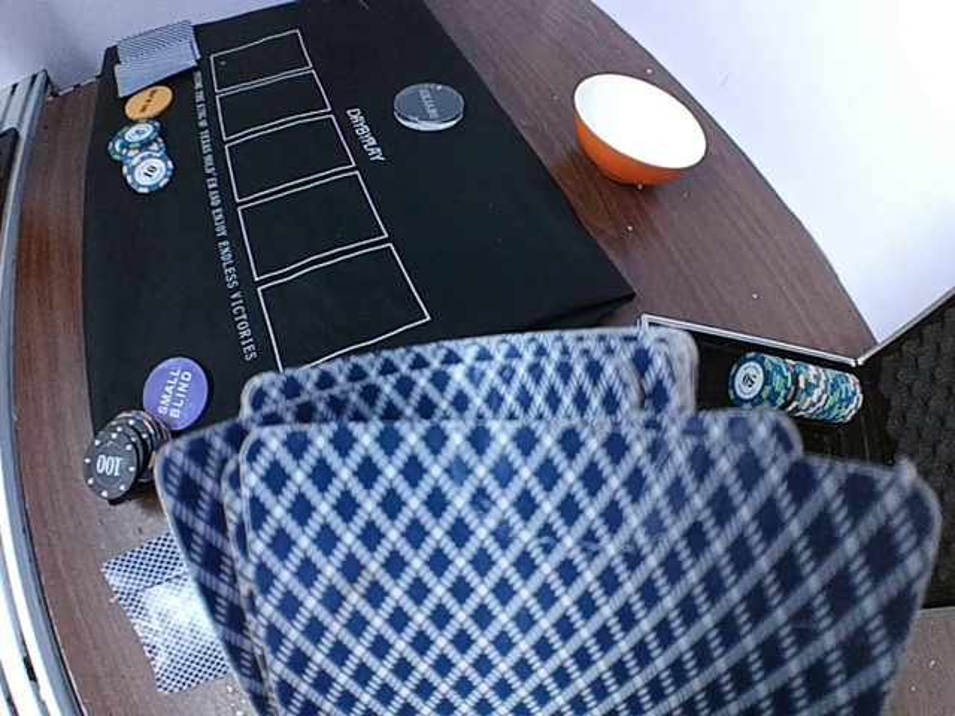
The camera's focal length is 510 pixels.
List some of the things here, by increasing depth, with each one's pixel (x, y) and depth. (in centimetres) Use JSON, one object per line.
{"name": "black poker chip", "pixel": [120, 461], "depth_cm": 21.9}
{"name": "round dealer button", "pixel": [176, 393], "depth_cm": 26.7}
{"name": "green poker chip", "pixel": [757, 379], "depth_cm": 31.0}
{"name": "blue poker chip", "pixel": [146, 172], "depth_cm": 32.7}
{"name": "black poker mat", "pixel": [297, 221], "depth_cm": 33.3}
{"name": "orange big blind button", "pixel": [148, 103], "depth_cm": 36.1}
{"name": "round dealer button", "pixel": [430, 106], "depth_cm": 39.8}
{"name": "orange bowl", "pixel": [633, 130], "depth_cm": 41.4}

